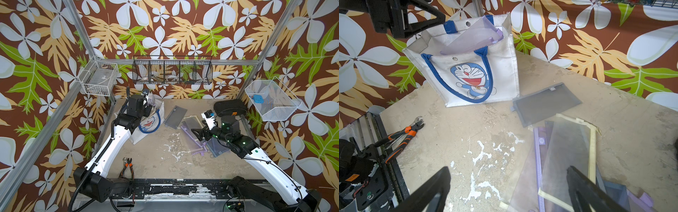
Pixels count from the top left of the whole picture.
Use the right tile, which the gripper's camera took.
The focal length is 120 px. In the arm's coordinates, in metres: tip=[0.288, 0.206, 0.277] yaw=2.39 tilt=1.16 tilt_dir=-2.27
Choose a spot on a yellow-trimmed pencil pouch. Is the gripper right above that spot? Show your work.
Yellow-trimmed pencil pouch: pixel (569, 150)
Spot straight below the gripper: (520, 199)
Offset right in the picture ≈ 0.138 m
Offset up in the picture ≈ 0.097 m
Picture right, in the arm's axes = (cos(yaw), sin(yaw)) = (cos(2.39), sin(2.39)) = (-0.731, 0.683)
Picture up, in the arm's axes = (-sin(yaw), cos(yaw)) = (-0.683, -0.731)
Move = offset right × picture right + offset up × picture up = 0.138 × (-0.731, 0.683) + 0.097 × (-0.683, -0.731) = (-0.167, 0.023) m
New position = tip + move = (0.288, 0.206) + (-0.167, 0.023) = (0.121, 0.229) m
Distance to move = √((-0.167)² + 0.023²) = 0.169 m
Lined up (within 0.02 m)? 0.169 ≥ 0.02, so no
